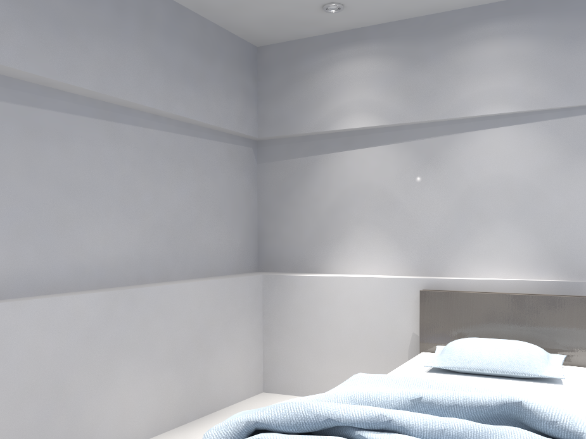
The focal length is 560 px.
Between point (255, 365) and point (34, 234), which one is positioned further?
point (255, 365)

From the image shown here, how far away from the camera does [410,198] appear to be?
4050 millimetres

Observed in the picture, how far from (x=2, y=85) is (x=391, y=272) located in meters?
2.73

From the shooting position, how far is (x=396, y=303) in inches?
154

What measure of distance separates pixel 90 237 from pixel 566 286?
2.89 metres

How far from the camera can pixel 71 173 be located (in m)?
3.11

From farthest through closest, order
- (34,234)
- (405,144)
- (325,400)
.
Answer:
1. (405,144)
2. (34,234)
3. (325,400)

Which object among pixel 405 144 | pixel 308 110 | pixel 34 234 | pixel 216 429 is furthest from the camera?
pixel 308 110

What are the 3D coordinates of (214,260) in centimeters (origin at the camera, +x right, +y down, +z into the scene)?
(-58, 31, 419)

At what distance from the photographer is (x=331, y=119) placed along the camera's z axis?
4.28m

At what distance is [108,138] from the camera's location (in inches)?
132

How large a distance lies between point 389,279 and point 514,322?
2.84ft

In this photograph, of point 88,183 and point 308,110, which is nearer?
point 88,183

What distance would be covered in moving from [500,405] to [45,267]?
2.28m

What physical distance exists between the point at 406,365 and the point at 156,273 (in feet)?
5.50

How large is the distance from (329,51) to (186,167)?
1.43 meters

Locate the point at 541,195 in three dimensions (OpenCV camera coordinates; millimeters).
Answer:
(1611, -158, 3611)

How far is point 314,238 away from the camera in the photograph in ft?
14.5

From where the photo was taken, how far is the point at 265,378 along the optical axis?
431 cm

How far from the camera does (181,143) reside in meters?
3.90

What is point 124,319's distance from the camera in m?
3.21

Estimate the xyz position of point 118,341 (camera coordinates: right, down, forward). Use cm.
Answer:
(-98, 69, 318)

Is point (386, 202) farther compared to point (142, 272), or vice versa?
point (386, 202)
